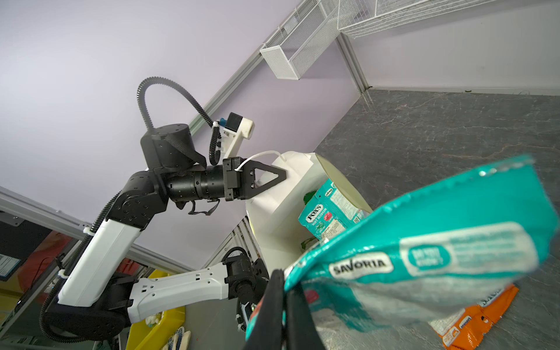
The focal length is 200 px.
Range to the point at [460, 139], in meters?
0.465 meters
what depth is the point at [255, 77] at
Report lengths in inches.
25.9 inches
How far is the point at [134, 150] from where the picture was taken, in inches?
23.0 inches
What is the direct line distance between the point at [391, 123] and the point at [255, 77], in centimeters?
46.4 centimeters
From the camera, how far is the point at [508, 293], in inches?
11.6 inches
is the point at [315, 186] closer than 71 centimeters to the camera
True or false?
true
